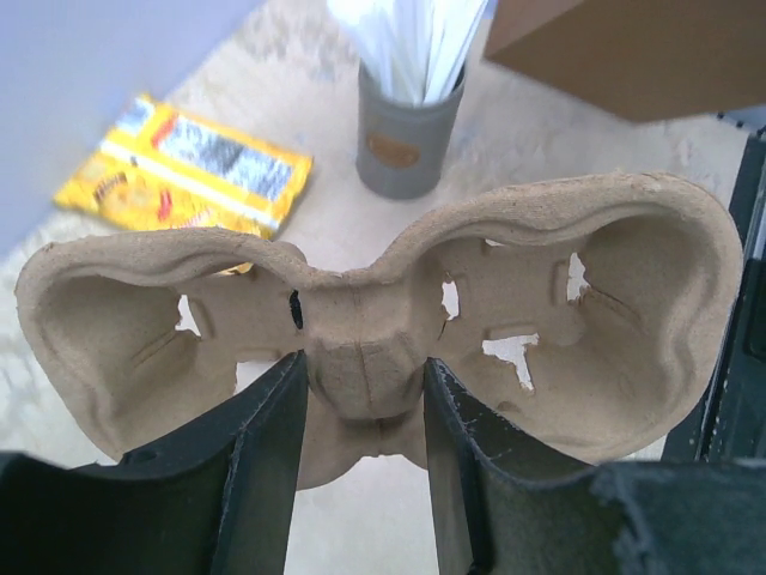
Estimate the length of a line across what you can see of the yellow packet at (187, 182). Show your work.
Real size ≈ 22.8 cm
Edges: (98, 148), (285, 220)
Size in the image = √((285 - 98)² + (220 - 148)²) = 200 px
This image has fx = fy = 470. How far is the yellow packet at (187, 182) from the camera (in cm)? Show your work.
Distance = focal length · real size / size in the image = 470 · 22.8 / 200 = 53.6 cm
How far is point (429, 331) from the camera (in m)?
0.15
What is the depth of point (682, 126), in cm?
64.8
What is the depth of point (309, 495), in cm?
43.1
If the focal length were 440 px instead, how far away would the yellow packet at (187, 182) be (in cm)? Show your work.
Distance = focal length · real size / size in the image = 440 · 22.8 / 200 = 50.2 cm
